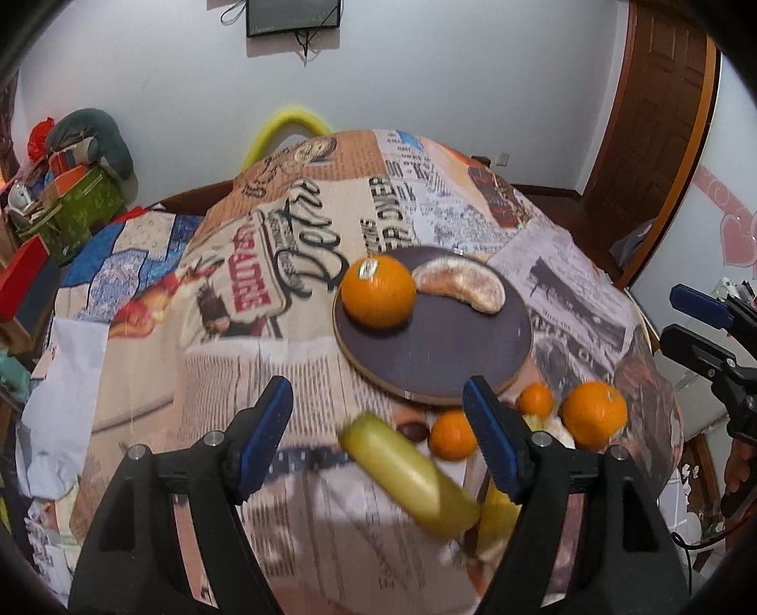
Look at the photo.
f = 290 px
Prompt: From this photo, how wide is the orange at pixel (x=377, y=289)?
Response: 6.6 cm

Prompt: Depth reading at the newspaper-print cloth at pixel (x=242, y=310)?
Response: 26.6 cm

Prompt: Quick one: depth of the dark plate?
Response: 25.0 cm

